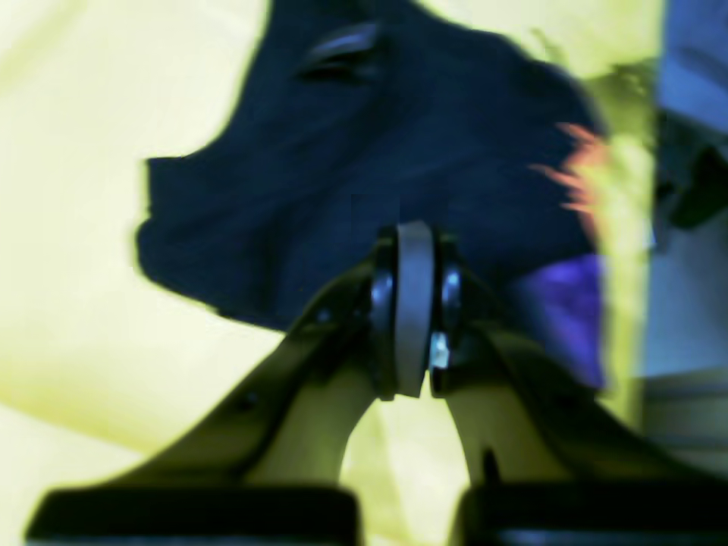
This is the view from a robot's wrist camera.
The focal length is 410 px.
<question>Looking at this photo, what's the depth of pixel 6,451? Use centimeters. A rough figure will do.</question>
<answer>15 centimeters</answer>
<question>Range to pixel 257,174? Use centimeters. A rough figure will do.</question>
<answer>20 centimeters</answer>
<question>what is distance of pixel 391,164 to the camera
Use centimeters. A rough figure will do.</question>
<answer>22 centimeters</answer>
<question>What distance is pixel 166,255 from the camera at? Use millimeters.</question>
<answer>179 millimeters</answer>
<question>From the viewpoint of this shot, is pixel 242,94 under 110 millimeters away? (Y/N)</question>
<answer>N</answer>
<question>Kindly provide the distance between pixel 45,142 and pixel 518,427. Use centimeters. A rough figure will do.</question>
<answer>21 centimeters</answer>
